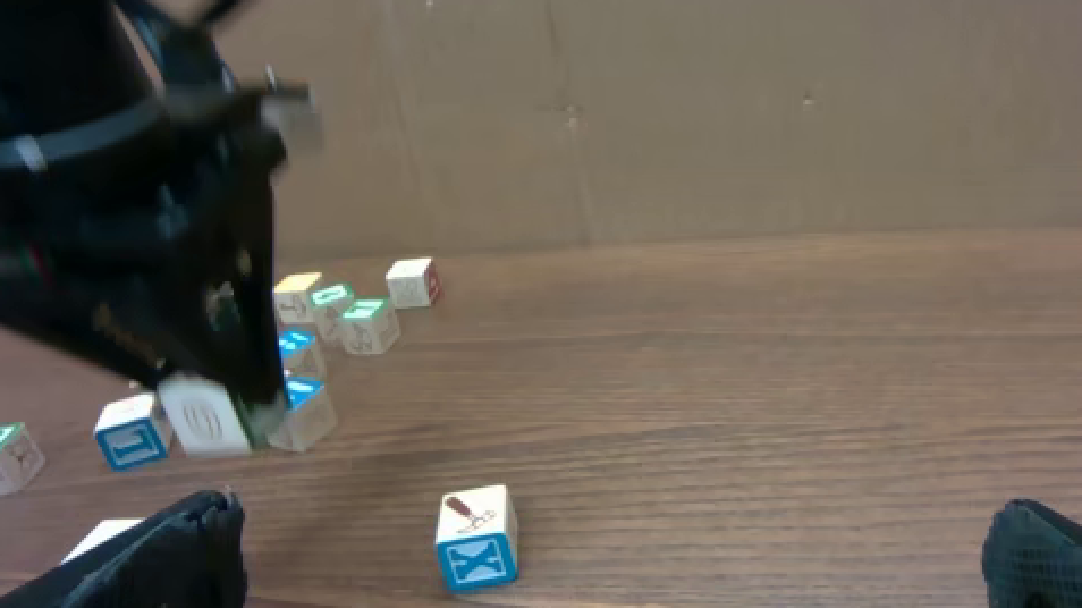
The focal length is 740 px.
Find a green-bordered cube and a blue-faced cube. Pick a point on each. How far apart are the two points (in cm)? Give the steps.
Green-bordered cube: at (366, 323), depth ≈ 51.6 cm
Blue-faced cube: at (134, 429), depth ≈ 43.2 cm
Offset across the image ≈ 12.2 cm
Depth offset = 51.6 − 43.2 = 8.4 cm
Distance = √(offset across the image² + depth offset²) = √(12.2² + 8.4²) = 14.8 cm
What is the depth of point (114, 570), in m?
0.07
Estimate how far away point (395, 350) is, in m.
0.53
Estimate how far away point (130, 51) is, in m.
0.22
